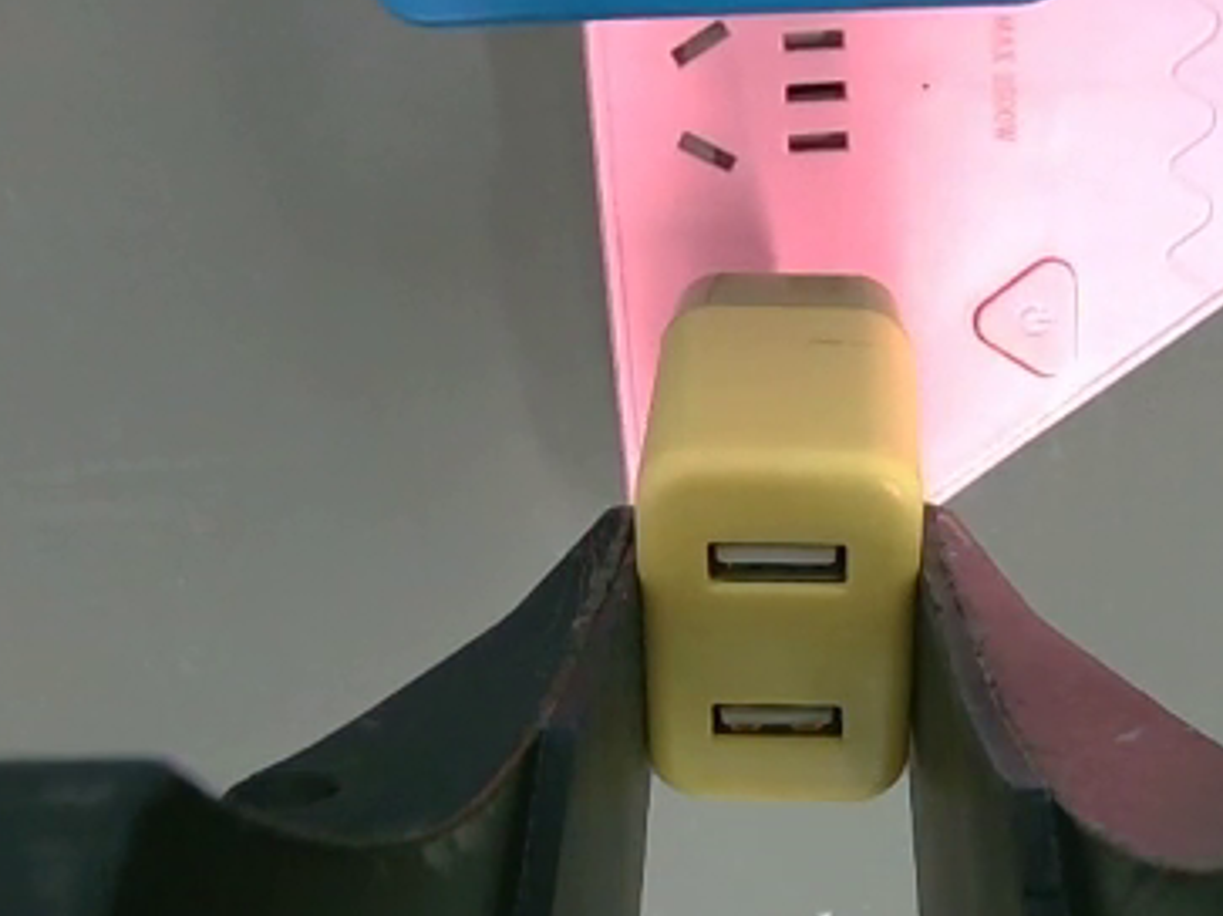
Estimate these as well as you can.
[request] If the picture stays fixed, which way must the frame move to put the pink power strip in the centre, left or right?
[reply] right
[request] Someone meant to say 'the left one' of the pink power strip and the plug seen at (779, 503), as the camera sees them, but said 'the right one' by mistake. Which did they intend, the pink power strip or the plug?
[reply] the plug
